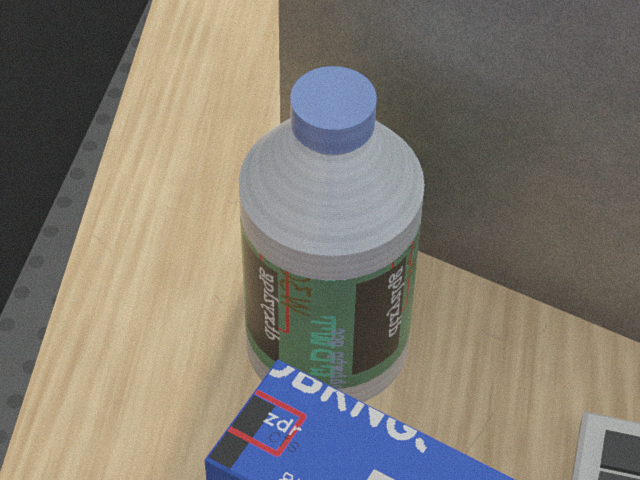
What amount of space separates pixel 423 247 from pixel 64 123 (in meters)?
0.90

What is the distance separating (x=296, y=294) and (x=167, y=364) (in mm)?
96

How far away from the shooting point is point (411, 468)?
1.364 feet

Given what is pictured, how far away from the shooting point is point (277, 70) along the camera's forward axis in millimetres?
757

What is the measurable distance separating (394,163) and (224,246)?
148mm

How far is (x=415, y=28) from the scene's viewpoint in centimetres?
58.8

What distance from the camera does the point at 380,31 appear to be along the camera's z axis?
0.60 m

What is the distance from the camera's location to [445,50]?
0.59 metres

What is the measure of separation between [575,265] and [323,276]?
13.0cm

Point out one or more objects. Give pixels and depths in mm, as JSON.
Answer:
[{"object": "bottle", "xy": [331, 238], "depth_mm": 555}]

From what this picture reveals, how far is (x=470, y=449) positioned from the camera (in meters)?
0.63

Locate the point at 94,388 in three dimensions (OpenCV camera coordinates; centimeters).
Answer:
(-9.3, 6.1, 64.5)

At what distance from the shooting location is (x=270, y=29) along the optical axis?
0.77 m

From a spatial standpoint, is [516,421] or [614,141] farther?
[516,421]

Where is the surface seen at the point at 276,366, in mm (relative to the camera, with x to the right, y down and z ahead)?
(-12, 35, 435)

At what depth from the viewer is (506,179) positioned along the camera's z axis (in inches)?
24.65

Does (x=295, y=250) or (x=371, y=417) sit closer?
(x=371, y=417)

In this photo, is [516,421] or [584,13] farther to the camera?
[516,421]
